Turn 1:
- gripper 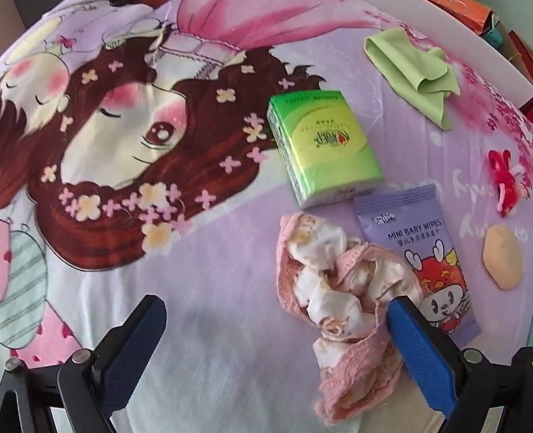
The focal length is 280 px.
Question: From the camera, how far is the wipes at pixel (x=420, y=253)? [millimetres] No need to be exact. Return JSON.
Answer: {"value_mm": 132}

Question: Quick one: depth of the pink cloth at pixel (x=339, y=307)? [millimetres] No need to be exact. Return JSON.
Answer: {"value_mm": 101}

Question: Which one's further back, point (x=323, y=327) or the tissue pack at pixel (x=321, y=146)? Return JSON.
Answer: {"value": "tissue pack at pixel (x=321, y=146)"}

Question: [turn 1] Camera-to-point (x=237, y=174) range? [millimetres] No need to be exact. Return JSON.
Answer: {"value_mm": 145}

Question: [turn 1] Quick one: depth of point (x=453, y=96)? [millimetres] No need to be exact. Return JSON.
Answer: {"value_mm": 206}

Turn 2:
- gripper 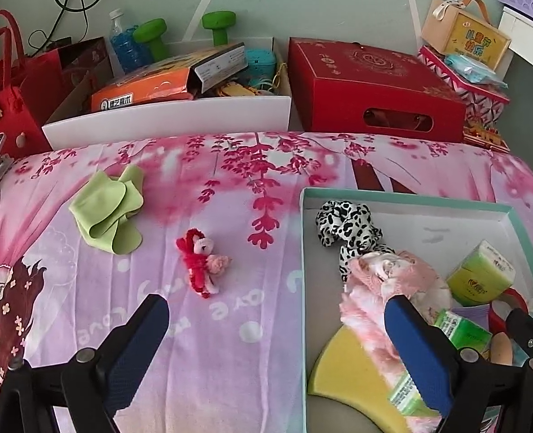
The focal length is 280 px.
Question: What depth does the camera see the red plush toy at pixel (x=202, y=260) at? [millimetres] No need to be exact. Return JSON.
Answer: {"value_mm": 220}

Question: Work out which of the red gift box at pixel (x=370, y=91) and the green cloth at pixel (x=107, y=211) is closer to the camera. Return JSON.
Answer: {"value": "green cloth"}

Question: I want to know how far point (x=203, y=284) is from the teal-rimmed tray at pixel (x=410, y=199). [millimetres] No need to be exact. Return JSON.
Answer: {"value_mm": 220}

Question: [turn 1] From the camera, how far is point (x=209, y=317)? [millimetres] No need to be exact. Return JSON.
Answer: {"value_mm": 120}

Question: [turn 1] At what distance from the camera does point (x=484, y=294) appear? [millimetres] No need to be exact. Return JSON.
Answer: {"value_mm": 143}

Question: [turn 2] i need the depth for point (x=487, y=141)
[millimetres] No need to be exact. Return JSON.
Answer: {"value_mm": 452}

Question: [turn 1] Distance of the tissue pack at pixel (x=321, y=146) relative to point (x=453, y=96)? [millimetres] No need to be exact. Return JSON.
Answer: {"value_mm": 189}

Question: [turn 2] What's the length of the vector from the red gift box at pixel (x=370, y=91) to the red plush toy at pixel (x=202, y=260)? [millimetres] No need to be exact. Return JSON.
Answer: {"value_mm": 368}

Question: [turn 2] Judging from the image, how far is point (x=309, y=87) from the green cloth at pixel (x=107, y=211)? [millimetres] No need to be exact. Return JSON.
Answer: {"value_mm": 344}

